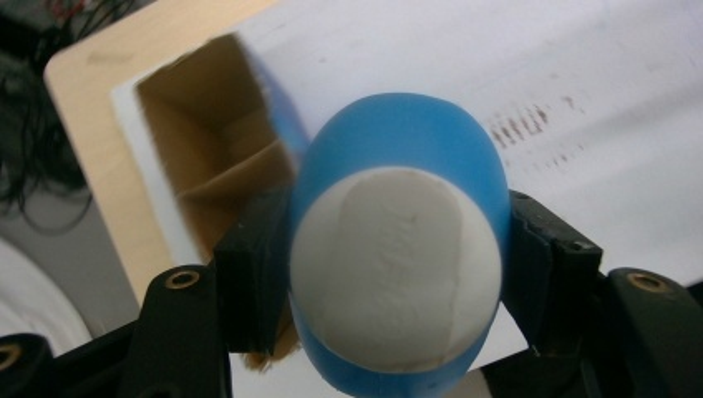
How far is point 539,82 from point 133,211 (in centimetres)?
53.6

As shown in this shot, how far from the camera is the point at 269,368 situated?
443 millimetres

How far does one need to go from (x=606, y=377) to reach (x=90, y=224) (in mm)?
1433

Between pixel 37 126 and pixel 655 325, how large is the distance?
158.7 cm

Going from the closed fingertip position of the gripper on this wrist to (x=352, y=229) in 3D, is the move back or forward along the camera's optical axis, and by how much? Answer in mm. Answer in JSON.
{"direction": "back", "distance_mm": 45}

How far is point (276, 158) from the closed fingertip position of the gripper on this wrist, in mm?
187

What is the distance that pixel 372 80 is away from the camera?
0.433 meters

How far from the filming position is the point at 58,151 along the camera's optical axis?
3.855ft

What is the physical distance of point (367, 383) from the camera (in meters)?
0.077

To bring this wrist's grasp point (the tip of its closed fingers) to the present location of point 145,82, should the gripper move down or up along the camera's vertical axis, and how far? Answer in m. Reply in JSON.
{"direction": "up", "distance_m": 0.104}

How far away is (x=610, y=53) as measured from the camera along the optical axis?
405mm

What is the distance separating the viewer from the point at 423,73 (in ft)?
1.399

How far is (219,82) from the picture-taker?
0.343 meters

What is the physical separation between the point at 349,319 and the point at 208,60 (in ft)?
0.993

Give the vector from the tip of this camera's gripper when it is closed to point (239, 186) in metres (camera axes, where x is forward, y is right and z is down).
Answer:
(0.200, -0.107, -0.019)

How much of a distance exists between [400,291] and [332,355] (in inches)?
0.89

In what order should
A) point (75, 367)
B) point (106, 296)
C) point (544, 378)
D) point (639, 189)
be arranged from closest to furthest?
point (75, 367)
point (639, 189)
point (544, 378)
point (106, 296)

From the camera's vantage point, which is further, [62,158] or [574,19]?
[62,158]

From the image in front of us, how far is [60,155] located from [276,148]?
128.2 centimetres

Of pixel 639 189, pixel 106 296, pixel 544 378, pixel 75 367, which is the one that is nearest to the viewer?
pixel 75 367

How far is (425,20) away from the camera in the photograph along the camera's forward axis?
1.399 feet

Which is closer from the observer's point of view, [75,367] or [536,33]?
[75,367]

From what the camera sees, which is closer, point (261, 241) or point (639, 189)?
point (261, 241)

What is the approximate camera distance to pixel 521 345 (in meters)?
0.414

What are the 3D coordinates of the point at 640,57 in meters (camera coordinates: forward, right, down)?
(0.402, 0.325, -0.160)

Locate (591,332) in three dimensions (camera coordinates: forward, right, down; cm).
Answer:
(7.0, 4.7, 2.6)

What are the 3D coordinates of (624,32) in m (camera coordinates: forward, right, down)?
(0.404, 0.308, -0.189)
